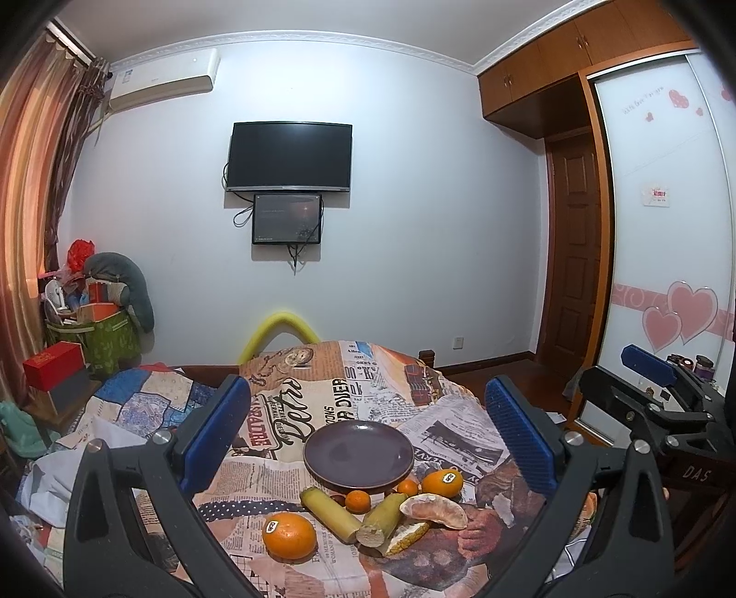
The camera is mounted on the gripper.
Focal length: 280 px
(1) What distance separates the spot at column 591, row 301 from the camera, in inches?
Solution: about 64.6 inches
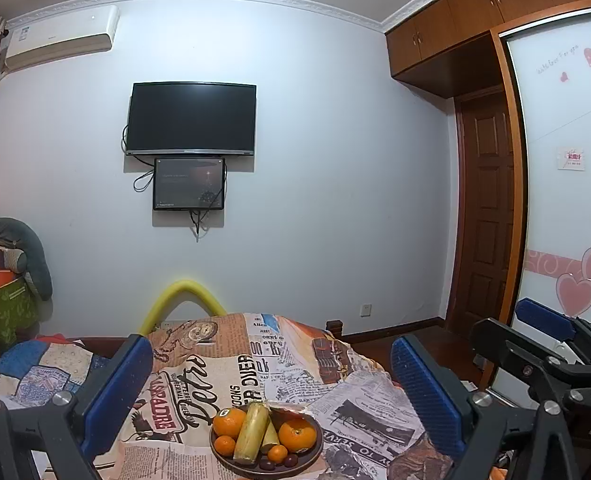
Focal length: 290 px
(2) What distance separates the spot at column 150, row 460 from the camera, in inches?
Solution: about 12.1 inches
